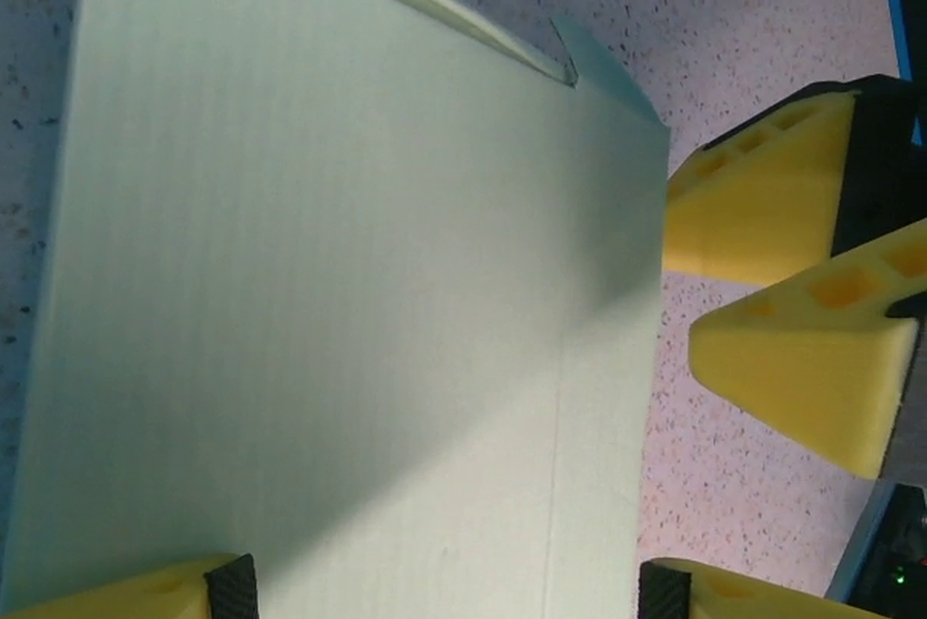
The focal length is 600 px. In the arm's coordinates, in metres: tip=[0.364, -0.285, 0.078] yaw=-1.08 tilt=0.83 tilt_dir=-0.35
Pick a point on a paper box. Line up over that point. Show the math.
Paper box: pixel (352, 311)
Spot straight below the gripper: (363, 555)
Error right in the picture ≈ -0.003 m
Error up in the picture ≈ 0.045 m
Picture right, in the arm's axes = (cos(yaw), sin(yaw)) = (cos(-1.08), sin(-1.08)) = (0.471, -0.882)
Picture up, in the arm's axes = (-sin(yaw), cos(yaw)) = (0.882, 0.471)
Move = error right × picture right + error up × picture up = -0.003 × (0.471, -0.882) + 0.045 × (0.882, 0.471) = (0.038, 0.024) m
New position = tip + move = (0.364, -0.285) + (0.038, 0.024) = (0.402, -0.261) m
Length of the move = √(0.038² + 0.024²) = 0.045 m
Lined up to begin with (within 0.02 m)? 0.045 ≥ 0.02, so no
